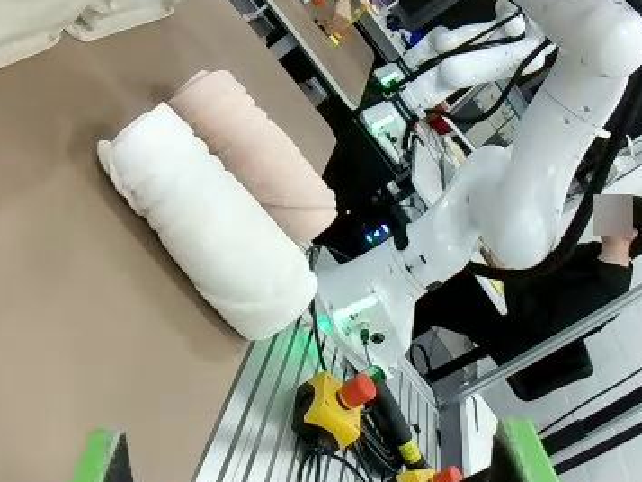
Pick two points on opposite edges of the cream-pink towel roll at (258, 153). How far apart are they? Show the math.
Actual span ≈ 20.9 cm
Opposite edges: (192, 80), (326, 228)
Apparent span = √((326 − 192)² + (228 − 80)²) = 200 px
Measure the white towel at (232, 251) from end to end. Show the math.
Actual span ≈ 20.2 cm
Opposite edges: (125, 130), (293, 320)
Apparent span = √((293 − 125)² + (320 − 130)²) = 254 px
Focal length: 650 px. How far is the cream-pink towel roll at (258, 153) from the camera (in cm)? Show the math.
Distance from the camera = focal length × actual span / apparent span = 650 × 20.9 / 200 = 67.9 cm
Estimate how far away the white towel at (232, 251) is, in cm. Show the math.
Distance from the camera = focal length × actual span / apparent span = 650 × 20.2 / 254 = 51.7 cm
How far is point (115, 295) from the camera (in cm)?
45.0
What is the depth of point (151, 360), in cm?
44.7
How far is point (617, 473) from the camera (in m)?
2.725
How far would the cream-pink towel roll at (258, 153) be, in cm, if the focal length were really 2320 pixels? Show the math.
Distance from the camera = focal length × actual span / apparent span = 2320 × 20.9 / 200 = 242.4 cm
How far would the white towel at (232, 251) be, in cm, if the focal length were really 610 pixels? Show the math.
Distance from the camera = focal length × actual span / apparent span = 610 × 20.2 / 254 = 48.5 cm
